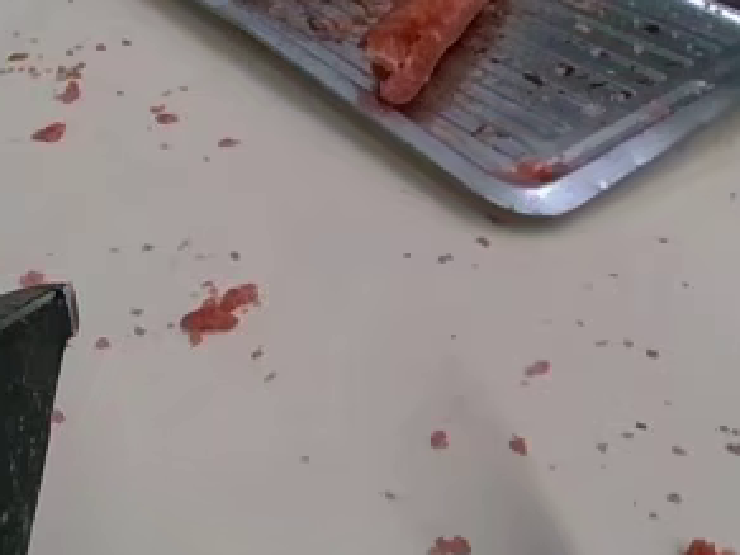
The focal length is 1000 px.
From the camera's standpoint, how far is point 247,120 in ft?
0.734

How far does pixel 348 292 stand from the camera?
18.0 cm

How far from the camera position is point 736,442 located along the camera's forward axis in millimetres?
158

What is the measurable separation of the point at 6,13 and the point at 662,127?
169mm

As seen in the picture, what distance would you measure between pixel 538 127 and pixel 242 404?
0.346ft

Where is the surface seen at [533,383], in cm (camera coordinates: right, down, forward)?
(2.7, 1.7, 16.6)

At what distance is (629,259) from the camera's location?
19.3 cm

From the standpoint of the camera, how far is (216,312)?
0.174 metres

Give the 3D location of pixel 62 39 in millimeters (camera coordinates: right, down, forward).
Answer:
(-78, -60, 250)

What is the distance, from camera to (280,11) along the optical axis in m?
0.267

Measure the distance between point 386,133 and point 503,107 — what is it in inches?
1.26

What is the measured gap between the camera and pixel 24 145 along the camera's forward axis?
0.211m

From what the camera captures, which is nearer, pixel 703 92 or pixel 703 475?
pixel 703 475

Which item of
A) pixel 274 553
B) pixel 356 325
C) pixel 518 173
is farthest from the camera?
pixel 518 173

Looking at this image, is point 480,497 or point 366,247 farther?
point 366,247

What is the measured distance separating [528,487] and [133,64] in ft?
0.487

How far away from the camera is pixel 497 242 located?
194 mm

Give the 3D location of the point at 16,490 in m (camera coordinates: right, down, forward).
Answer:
(-0.031, 0.019, 0.088)

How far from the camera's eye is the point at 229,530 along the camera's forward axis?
0.457 ft

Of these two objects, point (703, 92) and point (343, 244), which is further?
point (703, 92)

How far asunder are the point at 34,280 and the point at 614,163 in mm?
123

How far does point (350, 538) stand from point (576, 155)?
111 mm

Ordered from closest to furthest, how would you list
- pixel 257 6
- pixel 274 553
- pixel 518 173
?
pixel 274 553
pixel 518 173
pixel 257 6
